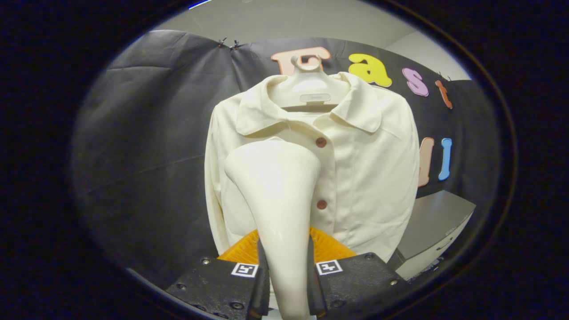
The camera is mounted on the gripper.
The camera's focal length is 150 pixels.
Q1. Based on this photo, what's the distance between point [245, 255] and the cream button-up shirt at [368, 177] (centimetres)?
A1. 19.9 cm.

Q2. Give me the range from the camera to point [359, 207]. I need it in centimetres.
A2. 20.1 cm.

Q3. Between point [239, 74] and point [408, 162], what's the distance (centimetres)?
A3. 75.6 cm.

Q4. Nearer to camera: the cream button-up shirt at [368, 177], or point [245, 255]?
A4. Point [245, 255].

